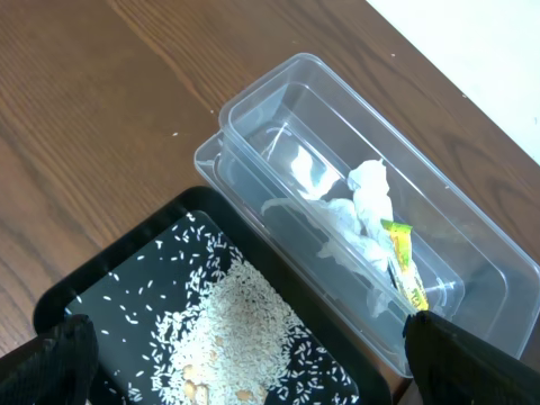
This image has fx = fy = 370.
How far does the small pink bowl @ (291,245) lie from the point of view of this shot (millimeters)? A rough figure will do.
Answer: I can't answer that: there isn't a small pink bowl in the photo.
What's the camera depth reading for the spot at (82,160) (millimeters)? A rough figure will do.
Answer: 357 millimetres
is there a black tray here
Return a boolean.
Answer: true
How far would I have to move to get from the rice @ (236,326) to the spot at (435,378) in a straight line (millimeters)? A rough figure will do.
Answer: 283 millimetres
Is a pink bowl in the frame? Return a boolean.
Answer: false
Guess how far the tub @ (495,259) is from the lens. (Unit: millimeters) A rough figure will do.
Answer: 372 millimetres
Determine whether the spot at (383,62) is located at a distance greater than 1100 millimetres from the camera. Return a boolean.
Answer: false
